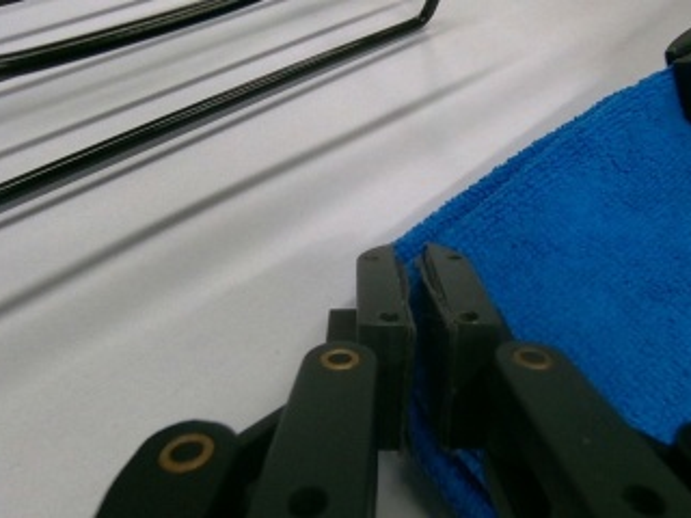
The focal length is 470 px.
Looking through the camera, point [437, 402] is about 7.8 centimeters away.
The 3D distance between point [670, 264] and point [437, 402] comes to 7.2 centimeters.
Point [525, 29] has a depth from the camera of 17.1 centimeters.
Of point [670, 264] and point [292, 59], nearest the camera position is point [670, 264].
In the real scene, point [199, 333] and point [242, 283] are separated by 1.5 centimeters, point to point.
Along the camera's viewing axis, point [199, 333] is 10.7 centimeters out.
